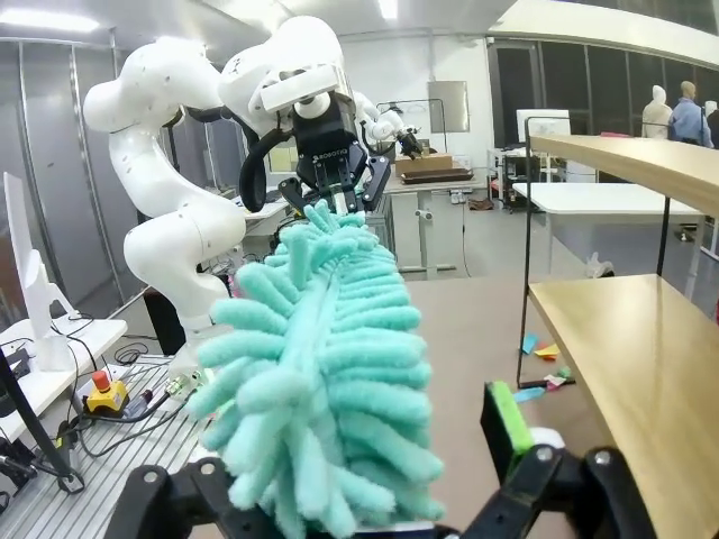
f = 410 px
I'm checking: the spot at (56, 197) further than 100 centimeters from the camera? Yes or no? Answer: yes
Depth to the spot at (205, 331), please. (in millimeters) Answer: Looks like 781 millimeters.
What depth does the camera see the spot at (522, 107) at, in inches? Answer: About 182.6 inches.
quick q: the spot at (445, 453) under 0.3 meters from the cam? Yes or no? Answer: no
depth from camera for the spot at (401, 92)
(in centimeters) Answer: I'd say 476.8 centimeters.
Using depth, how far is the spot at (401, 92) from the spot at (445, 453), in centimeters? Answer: They're about 506.9 centimeters apart.
